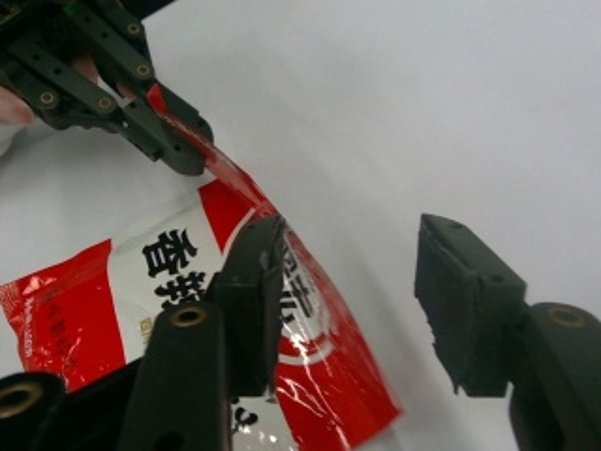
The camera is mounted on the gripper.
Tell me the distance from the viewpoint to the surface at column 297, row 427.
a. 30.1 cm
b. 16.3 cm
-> b
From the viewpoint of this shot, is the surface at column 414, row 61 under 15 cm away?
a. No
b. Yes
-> a
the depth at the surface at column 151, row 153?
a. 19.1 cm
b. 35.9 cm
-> a
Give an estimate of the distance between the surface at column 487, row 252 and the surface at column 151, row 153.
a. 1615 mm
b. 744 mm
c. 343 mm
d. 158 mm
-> d
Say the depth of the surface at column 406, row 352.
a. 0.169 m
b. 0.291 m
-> a
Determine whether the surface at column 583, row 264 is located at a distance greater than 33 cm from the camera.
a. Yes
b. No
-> b
